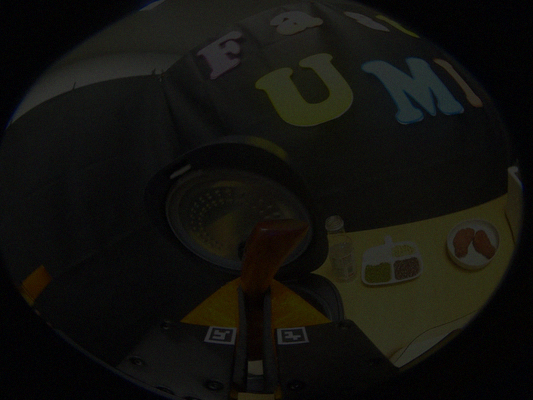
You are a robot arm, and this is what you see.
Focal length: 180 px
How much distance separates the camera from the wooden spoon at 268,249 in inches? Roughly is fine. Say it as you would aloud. four inches
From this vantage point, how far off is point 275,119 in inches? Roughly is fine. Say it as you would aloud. twenty-six inches
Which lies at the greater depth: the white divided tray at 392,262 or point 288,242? the white divided tray at 392,262
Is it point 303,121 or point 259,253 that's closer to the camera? point 259,253
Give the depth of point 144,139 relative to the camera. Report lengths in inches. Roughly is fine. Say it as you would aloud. thirty inches
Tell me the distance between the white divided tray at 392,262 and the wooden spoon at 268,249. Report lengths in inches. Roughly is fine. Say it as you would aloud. seventeen inches
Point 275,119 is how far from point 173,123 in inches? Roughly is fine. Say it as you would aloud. twenty-five inches
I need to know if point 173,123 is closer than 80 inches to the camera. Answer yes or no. yes
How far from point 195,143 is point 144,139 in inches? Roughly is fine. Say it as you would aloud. twelve inches
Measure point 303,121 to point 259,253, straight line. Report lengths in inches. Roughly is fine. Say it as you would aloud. twenty-five inches
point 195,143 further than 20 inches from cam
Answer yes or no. yes
